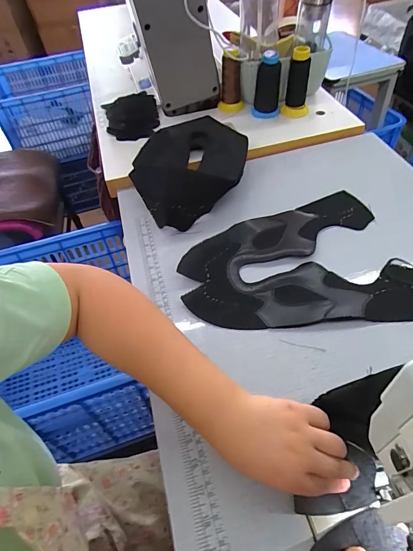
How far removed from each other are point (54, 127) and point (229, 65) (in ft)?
3.36

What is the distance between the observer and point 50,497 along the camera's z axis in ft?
0.98

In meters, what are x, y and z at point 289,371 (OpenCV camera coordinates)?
(0.102, 0.118, 0.431)

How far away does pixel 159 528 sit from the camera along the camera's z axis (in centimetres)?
48.5

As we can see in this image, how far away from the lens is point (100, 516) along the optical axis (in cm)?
44.4

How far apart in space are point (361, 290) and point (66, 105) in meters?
1.40

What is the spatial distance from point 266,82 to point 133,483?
771 mm

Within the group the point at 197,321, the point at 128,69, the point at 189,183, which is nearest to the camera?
the point at 197,321

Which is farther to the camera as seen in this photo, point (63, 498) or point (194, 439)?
point (194, 439)

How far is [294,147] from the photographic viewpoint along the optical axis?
2.357ft

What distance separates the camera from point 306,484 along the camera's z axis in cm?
30.6

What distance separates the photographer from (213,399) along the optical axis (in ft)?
1.07

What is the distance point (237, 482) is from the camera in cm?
35.3

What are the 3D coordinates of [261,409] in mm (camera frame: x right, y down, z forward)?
(51, 123, 324)

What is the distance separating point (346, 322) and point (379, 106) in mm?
893

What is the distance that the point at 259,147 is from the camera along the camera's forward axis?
2.295 ft

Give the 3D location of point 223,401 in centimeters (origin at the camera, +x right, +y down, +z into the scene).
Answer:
(1.5, 11.7, 32.6)

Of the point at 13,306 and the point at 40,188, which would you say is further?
the point at 40,188

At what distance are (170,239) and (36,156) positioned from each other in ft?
3.25

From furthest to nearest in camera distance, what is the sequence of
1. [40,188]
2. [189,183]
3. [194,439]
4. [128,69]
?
1. [40,188]
2. [128,69]
3. [189,183]
4. [194,439]

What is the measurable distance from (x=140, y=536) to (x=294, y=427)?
31.5 cm

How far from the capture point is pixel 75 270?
1.214 ft

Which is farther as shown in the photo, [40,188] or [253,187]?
[40,188]
